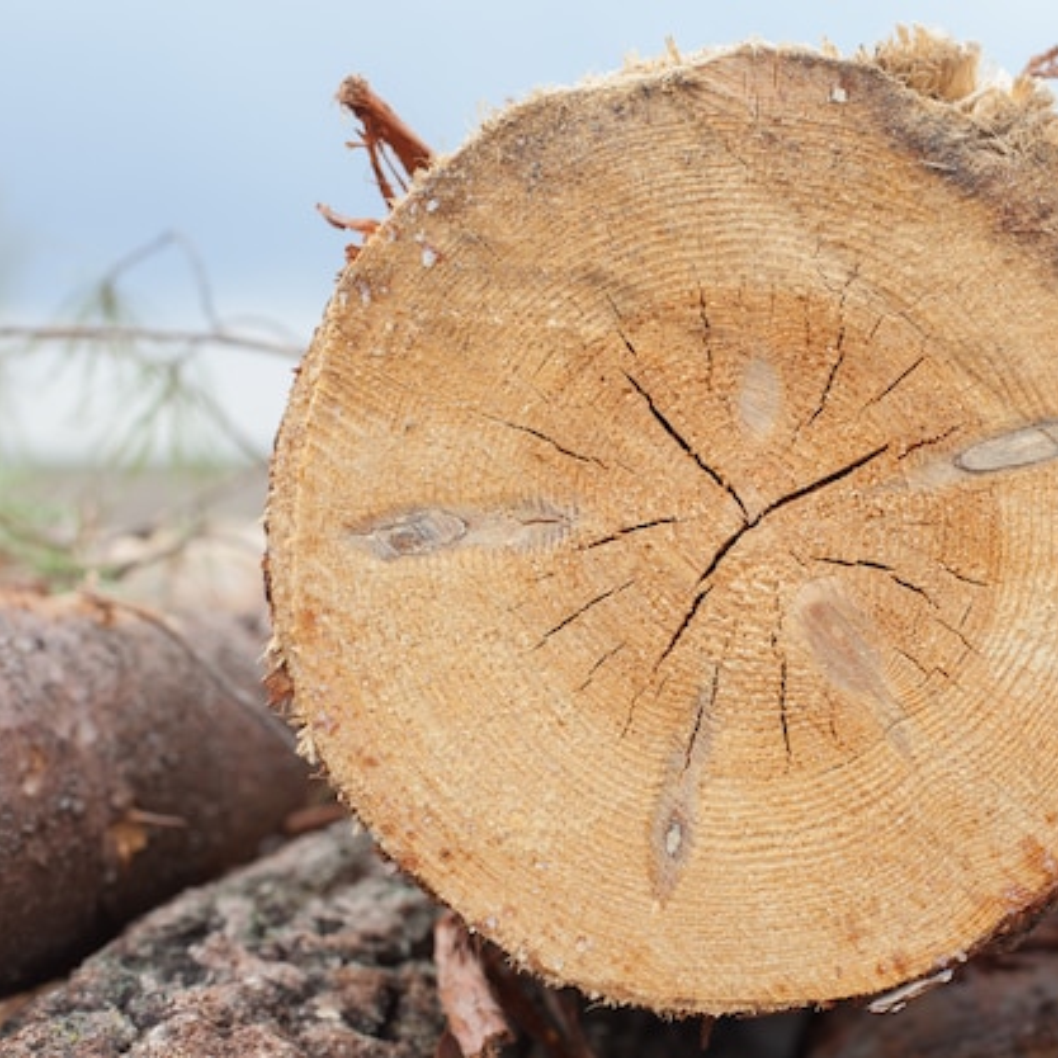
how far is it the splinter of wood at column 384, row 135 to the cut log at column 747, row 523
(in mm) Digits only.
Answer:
143
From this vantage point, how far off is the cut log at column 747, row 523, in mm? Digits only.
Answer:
587
